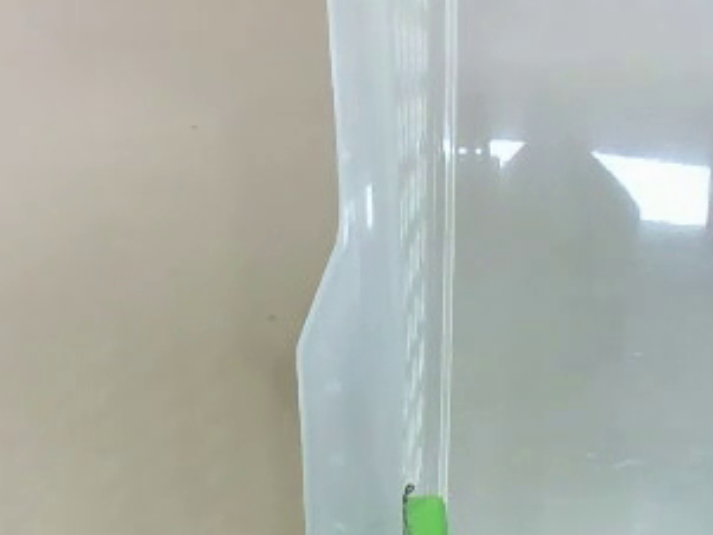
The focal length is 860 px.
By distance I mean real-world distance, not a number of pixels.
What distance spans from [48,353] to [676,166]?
0.184 meters

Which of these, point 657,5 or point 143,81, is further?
point 143,81

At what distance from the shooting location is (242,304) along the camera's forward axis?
0.749 feet

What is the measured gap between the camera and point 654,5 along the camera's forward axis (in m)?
0.184

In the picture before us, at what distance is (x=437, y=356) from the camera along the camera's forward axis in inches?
8.51

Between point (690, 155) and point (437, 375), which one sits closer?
point (690, 155)

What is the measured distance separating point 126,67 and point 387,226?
13.1 centimetres

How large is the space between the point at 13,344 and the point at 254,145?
10.1 centimetres

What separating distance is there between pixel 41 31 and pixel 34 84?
0.049ft

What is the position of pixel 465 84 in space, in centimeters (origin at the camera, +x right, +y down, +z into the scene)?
(2.6, -4.4, 20.0)

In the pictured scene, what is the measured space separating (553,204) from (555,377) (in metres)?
0.044

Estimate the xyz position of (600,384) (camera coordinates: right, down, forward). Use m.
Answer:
(0.062, 0.029, 0.210)

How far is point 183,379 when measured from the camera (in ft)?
0.780

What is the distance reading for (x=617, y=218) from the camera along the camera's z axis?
0.651ft

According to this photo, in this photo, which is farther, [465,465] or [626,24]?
[465,465]

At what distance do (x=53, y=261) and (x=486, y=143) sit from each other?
0.417ft

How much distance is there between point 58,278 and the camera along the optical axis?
9.42 inches

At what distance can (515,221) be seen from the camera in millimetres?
204

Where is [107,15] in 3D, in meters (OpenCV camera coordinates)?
(-0.066, -0.068, 0.217)

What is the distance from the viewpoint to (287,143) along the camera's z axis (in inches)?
8.45

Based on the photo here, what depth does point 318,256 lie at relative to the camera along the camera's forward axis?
22.1 centimetres
